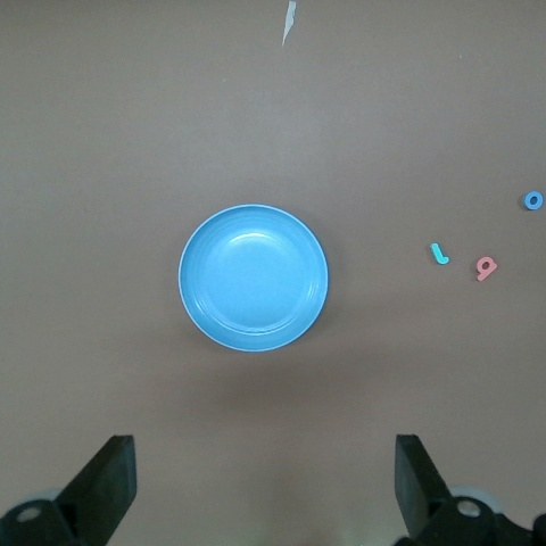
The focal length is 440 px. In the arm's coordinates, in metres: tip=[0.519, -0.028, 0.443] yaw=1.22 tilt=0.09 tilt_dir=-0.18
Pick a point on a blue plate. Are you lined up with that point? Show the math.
Blue plate: at (251, 278)
Where the gripper would land: (281, 265)
Gap right in the picture ≈ -0.041 m
Gap up in the picture ≈ -0.016 m
Picture right, in the arm's axes = (cos(yaw), sin(yaw)) = (cos(1.22), sin(1.22)) = (0.344, 0.939)
Picture up, in the arm's axes = (-sin(yaw), cos(yaw)) = (-0.939, 0.344)
Move = gap right · picture right + gap up · picture up = -0.041 · (0.344, 0.939) + (-0.016) · (-0.939, 0.344) = (0.001, -0.044) m
Goal = tip + move = (0.519, -0.028) + (0.001, -0.044) = (0.520, -0.072) m
Distance to move = √(0.001² + (-0.044)²) = 0.044 m
Lined up (within 0.02 m)? 0.044 ≥ 0.02, so no
